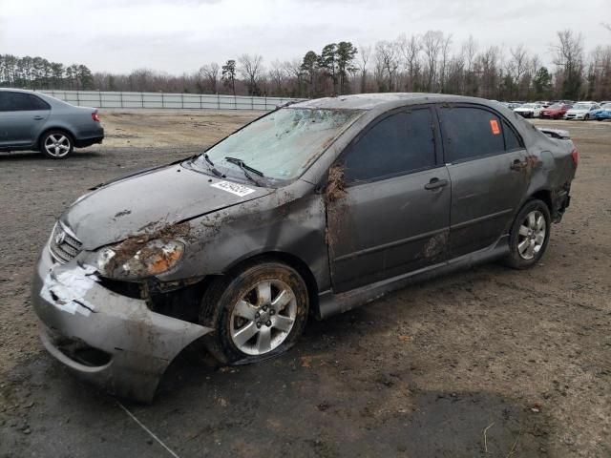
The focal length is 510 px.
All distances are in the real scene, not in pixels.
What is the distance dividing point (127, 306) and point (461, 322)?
2369mm

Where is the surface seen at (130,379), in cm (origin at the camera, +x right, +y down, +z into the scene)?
(-88, 76, 258)

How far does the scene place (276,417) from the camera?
2.66 metres

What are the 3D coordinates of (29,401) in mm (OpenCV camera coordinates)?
(-1485, 926, 2740)

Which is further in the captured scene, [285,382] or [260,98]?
[260,98]

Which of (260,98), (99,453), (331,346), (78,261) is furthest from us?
(260,98)

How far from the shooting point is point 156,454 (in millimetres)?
2375

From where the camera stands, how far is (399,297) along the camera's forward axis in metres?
4.21

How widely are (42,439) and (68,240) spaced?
1.12 meters

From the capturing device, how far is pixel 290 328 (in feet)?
10.6

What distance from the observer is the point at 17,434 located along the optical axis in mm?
2480

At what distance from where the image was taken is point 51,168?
1015 centimetres

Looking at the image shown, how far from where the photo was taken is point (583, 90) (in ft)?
244

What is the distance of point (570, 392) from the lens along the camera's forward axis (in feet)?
9.49

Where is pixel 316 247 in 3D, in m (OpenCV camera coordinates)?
(0.07, 0.12, 3.24)

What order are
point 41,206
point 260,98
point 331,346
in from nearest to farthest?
point 331,346 < point 41,206 < point 260,98

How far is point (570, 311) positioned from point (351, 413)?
222 centimetres

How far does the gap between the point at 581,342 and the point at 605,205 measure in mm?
5146

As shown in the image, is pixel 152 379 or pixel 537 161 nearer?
pixel 152 379

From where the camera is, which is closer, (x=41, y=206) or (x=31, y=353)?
(x=31, y=353)

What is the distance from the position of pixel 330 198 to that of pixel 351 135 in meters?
0.53

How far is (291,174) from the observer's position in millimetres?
3355

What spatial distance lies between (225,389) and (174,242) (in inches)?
34.8
